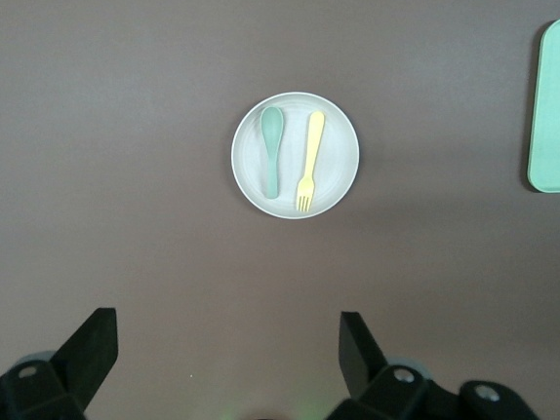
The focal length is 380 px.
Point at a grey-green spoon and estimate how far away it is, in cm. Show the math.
Position in the image: (270, 149)
Endpoints: (272, 106), (272, 198)
Size in pixels = 198 − 106 = 92 px
Physical size ≈ 14.7 cm
Depth = focal length × physical size / size in pixels = 380 × 14.7 / 92 = 60.7 cm
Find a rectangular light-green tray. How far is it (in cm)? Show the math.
Position in the image: (547, 108)
Endpoints: (544, 30), (544, 192)
Size in pixels = 192 − 30 = 162 px
Physical size ≈ 24.9 cm
Depth = focal length × physical size / size in pixels = 380 × 24.9 / 162 = 58.4 cm
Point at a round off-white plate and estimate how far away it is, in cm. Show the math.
Position in the image: (343, 133)
Endpoints: (231, 155), (359, 155)
Size in pixels = 359 − 231 = 128 px
Physical size ≈ 20.3 cm
Depth = focal length × physical size / size in pixels = 380 × 20.3 / 128 = 60.3 cm
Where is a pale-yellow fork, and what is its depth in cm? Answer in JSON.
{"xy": [309, 159], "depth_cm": 60.7}
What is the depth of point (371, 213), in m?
0.630
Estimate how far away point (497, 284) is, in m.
0.642
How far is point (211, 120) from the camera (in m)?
0.612
